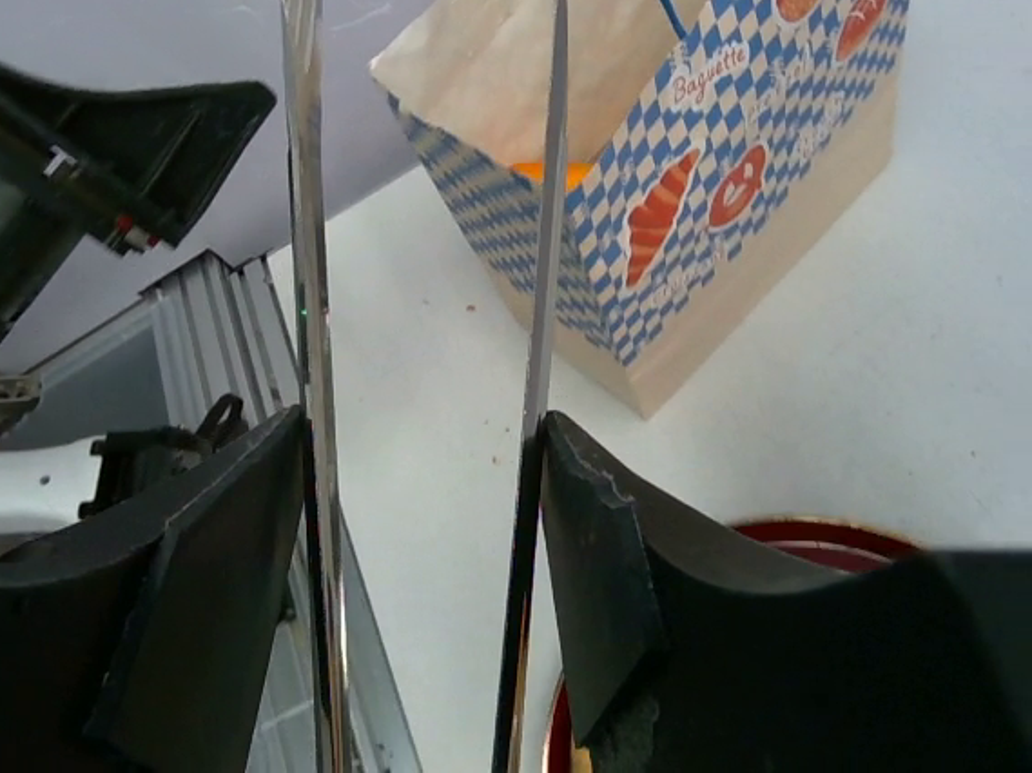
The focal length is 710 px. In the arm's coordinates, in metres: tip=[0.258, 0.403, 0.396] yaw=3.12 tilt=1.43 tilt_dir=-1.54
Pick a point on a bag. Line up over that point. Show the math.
Bag: pixel (735, 60)
Going straight down, the gripper lands at: (650, 655)
Gap right in the image: about 0.100 m
Gap up in the image: about 0.224 m
Image right, in the arm's axes = (cos(yaw), sin(yaw)) = (cos(3.12), sin(3.12)) = (-1.000, 0.022)
Image up, in the arm's axes = (-sin(yaw), cos(yaw)) = (-0.022, -1.000)
Move = gap right * image right + gap up * image up = 0.100 * (-1.000, 0.022) + 0.224 * (-0.022, -1.000) = (-0.105, -0.222) m
Target = tip + move = (0.258, 0.403) + (-0.105, -0.222) = (0.153, 0.181) m
Length of the move = sqrt((-0.105)^2 + (-0.222)^2) = 0.246 m
Lined up already (within 0.02 m)? 0.246 >= 0.02, so no
